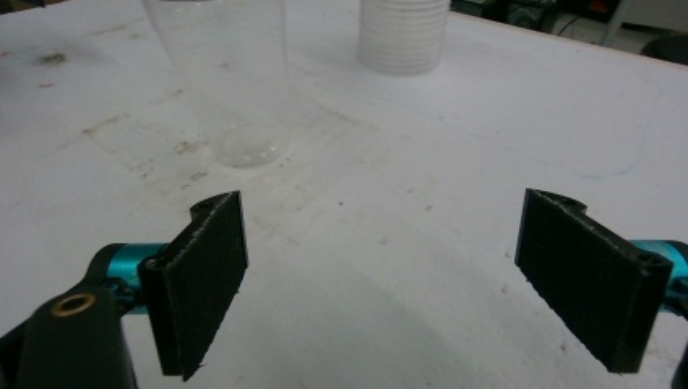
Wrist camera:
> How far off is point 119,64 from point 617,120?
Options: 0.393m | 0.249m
0.393m
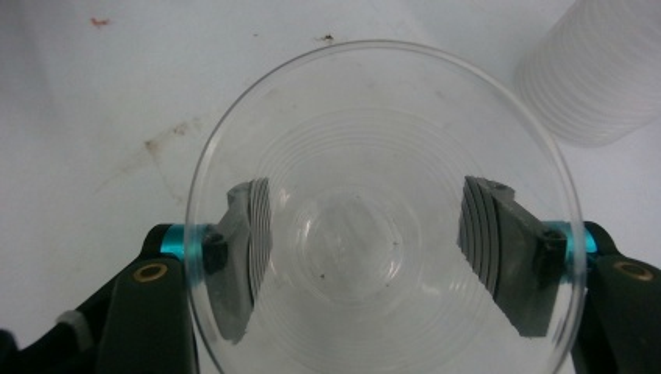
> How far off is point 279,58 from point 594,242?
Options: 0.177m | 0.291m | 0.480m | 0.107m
0.177m
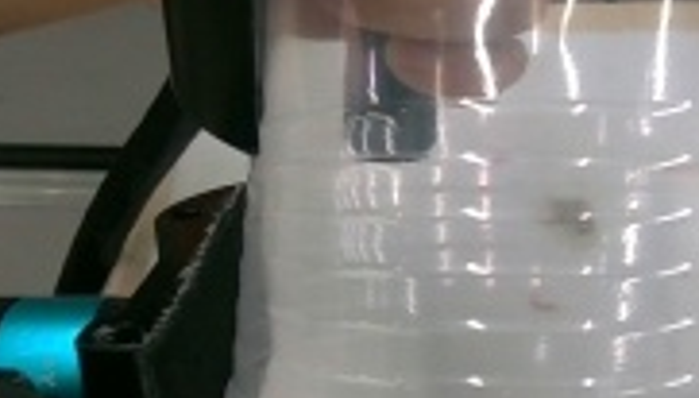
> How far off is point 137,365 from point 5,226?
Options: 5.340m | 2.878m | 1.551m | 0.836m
1.551m
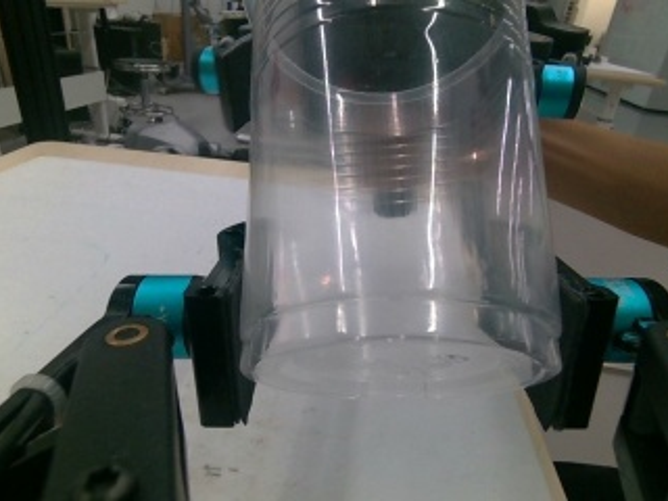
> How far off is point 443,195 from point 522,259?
0.018m
